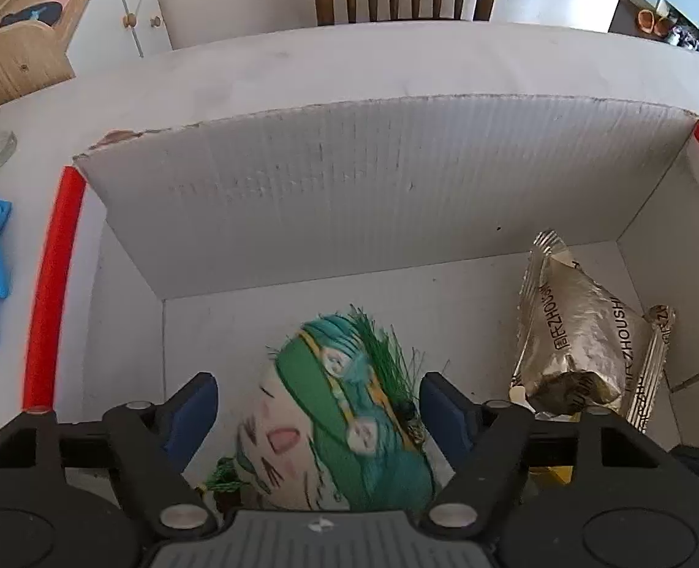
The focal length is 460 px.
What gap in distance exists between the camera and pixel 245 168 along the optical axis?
16.7cm

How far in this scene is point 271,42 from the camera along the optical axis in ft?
1.149

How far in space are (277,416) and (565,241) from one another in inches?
7.51

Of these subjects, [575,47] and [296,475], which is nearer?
[296,475]

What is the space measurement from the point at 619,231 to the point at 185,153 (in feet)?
0.793

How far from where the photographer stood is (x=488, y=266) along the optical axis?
245mm

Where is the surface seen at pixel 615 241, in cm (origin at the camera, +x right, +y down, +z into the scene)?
(16.9, -2.6, 25.4)

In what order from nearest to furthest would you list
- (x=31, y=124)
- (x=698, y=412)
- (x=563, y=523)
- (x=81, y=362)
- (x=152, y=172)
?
(x=563, y=523)
(x=81, y=362)
(x=152, y=172)
(x=698, y=412)
(x=31, y=124)

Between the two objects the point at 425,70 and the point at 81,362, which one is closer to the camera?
the point at 81,362

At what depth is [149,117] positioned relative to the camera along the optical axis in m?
0.307

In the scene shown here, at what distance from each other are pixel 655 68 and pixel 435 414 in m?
0.467

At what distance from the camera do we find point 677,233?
19.6 centimetres

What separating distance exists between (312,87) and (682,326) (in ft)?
0.961

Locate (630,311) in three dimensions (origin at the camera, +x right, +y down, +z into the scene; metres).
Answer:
(0.131, 0.013, 0.185)

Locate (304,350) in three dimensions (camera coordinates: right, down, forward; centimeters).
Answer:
(-1.6, 2.4, 16.2)

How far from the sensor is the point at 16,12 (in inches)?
14.85

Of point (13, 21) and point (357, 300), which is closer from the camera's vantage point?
point (357, 300)

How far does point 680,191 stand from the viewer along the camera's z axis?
18.7 cm

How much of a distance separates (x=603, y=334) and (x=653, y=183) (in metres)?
0.096

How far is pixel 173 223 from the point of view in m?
0.184

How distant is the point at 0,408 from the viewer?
19.9 cm

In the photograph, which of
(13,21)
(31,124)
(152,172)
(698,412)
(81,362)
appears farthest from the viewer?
(13,21)

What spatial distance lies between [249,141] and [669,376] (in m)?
0.245
